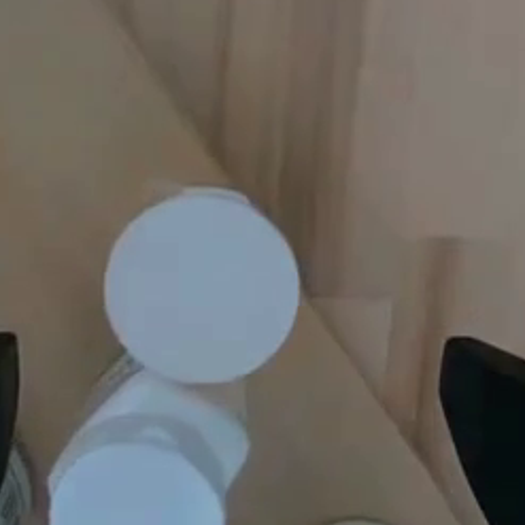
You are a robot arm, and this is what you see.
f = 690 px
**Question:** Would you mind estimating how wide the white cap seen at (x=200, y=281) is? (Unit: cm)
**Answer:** 4.4 cm

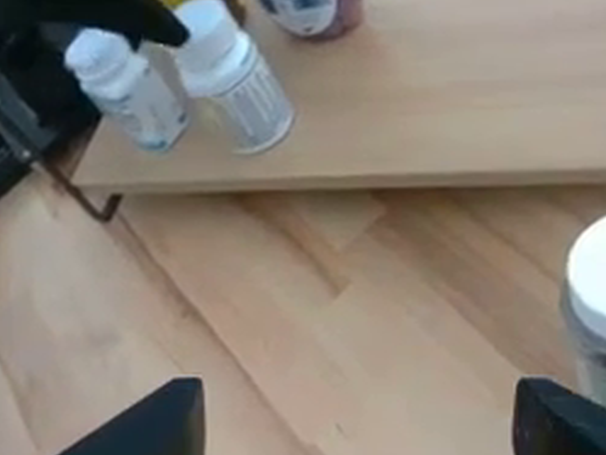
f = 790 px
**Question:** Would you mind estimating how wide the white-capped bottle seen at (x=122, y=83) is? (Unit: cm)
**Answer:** 4.4 cm

